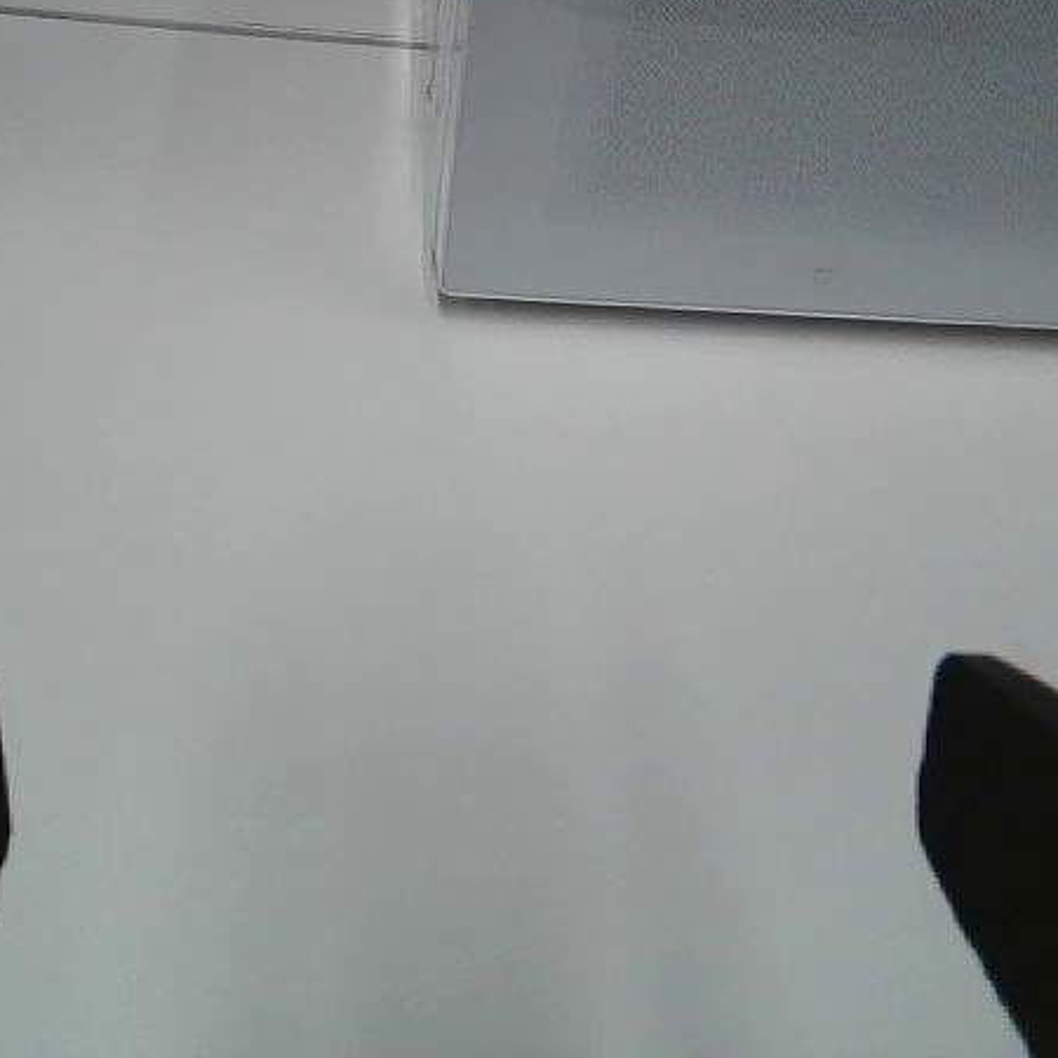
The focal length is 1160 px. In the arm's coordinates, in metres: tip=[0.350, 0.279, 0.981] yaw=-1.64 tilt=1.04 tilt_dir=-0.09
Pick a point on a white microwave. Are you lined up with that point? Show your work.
White microwave: at (828, 123)
Going straight down, the gripper lands: below the picture
Offset right in the picture ≈ 0.152 m
Offset up in the picture ≈ 0.334 m
Picture right, in the arm's axes = (cos(yaw), sin(yaw)) = (cos(-1.64), sin(-1.64)) = (-0.069, -0.998)
Picture up, in the arm's axes = (-sin(yaw), cos(yaw)) = (0.998, -0.069)
Move = offset right · picture right + offset up · picture up = 0.152 · (-0.069, -0.998) + 0.334 · (0.998, -0.069) = (0.323, -0.175) m
Goal = tip + move = (0.350, 0.279) + (0.323, -0.175) = (0.673, 0.104) m
Distance to move = √(0.323² + (-0.175)²) = 0.367 m
Lined up (within 0.02 m)? 0.367 ≥ 0.02, so no
